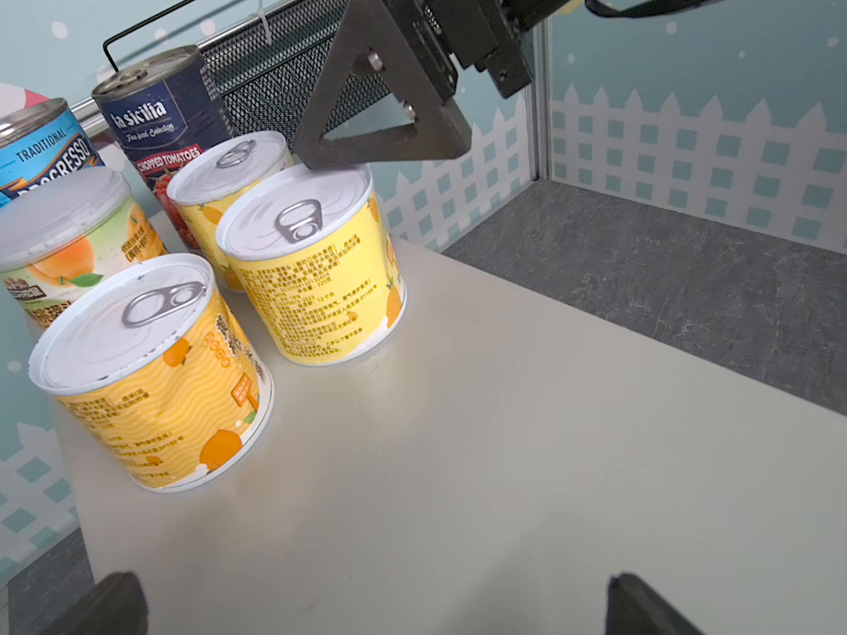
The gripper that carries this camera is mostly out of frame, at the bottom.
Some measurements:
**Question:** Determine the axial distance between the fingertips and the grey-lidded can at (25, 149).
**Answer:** 20.6 centimeters

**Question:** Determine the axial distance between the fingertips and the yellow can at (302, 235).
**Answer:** 12.7 centimeters

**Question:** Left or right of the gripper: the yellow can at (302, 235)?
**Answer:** Left

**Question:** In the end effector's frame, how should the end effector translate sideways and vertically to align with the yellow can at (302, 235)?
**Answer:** 2.5 centimeters left, then 3.7 centimeters up

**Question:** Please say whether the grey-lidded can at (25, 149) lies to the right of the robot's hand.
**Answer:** No

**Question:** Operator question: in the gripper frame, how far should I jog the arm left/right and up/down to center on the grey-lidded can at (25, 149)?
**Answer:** 18.1 centimeters left, then 6.1 centimeters up

